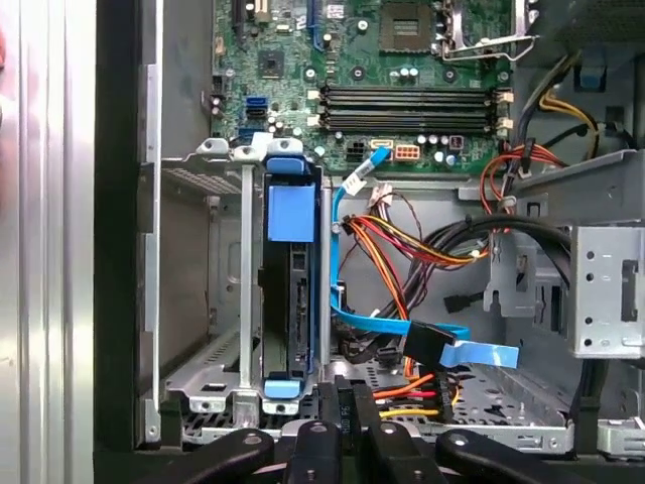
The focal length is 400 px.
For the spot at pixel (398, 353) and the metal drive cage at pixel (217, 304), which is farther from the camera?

the metal drive cage at pixel (217, 304)

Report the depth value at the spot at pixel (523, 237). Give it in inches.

11.2 in

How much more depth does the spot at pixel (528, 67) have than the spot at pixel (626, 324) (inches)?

6.0 in

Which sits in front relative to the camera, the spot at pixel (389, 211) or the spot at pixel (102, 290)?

the spot at pixel (102, 290)

